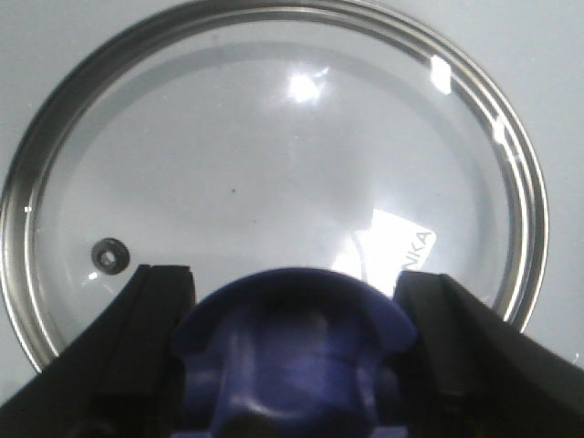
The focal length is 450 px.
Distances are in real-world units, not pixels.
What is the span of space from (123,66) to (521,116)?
0.125m

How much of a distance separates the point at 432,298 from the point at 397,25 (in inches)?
3.16

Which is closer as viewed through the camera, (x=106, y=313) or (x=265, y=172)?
(x=106, y=313)

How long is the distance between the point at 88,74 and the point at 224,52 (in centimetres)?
4.0

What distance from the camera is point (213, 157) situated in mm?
142

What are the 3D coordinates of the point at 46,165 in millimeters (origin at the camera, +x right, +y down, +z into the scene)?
(-75, -10, 138)

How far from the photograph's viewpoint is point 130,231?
0.147 metres

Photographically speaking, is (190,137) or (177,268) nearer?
(177,268)

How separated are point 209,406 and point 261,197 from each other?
0.232 feet

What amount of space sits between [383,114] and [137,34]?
77 mm

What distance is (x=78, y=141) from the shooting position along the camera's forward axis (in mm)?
138

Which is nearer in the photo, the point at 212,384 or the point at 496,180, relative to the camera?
the point at 212,384

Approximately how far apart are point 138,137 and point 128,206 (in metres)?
0.023

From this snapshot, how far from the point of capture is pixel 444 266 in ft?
0.526

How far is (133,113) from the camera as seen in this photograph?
0.136 m

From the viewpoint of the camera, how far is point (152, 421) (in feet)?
0.247

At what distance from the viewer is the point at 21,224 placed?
142 millimetres

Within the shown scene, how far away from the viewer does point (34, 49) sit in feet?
0.424

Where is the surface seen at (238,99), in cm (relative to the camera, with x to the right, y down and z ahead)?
(-1.7, -3.1, 13.7)

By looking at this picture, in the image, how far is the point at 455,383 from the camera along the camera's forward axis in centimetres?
7.7

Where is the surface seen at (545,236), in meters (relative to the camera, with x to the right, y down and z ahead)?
(0.086, 0.013, 0.154)
